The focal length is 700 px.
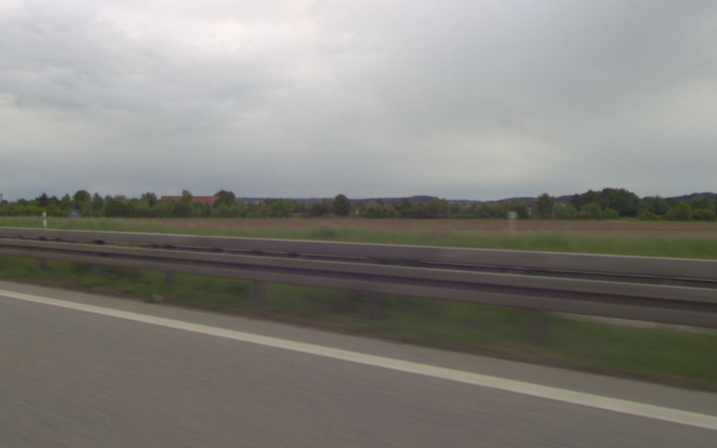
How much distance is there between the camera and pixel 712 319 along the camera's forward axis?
5.85 metres

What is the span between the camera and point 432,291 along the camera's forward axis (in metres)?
7.45

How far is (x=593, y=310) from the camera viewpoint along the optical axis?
636 centimetres

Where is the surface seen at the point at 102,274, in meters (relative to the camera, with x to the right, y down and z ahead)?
(-4.55, 0.86, 12.26)

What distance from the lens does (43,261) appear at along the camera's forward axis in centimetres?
1240

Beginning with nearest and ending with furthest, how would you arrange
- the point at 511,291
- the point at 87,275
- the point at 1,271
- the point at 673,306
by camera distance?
the point at 673,306 < the point at 511,291 < the point at 87,275 < the point at 1,271

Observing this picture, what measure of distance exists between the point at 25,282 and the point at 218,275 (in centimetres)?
485

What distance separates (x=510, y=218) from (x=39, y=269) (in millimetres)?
16239

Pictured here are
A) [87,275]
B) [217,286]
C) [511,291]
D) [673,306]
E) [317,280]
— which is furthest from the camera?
[87,275]

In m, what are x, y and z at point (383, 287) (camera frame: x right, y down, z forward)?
(0.26, 0.67, 7.80)

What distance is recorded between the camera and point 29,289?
11.6 metres

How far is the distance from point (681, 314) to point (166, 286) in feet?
25.0

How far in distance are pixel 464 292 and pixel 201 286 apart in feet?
18.2

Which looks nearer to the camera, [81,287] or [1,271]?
[81,287]

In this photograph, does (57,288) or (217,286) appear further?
(57,288)

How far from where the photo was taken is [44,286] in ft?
38.1

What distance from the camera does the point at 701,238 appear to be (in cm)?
2263

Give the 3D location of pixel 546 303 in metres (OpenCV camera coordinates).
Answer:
(1.72, 0.70, 6.63)

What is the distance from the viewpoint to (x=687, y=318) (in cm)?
597

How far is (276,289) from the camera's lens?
1068 cm

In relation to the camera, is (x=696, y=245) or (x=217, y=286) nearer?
(x=217, y=286)

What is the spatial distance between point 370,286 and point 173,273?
3.57 m

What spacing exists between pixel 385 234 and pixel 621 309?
2192 centimetres
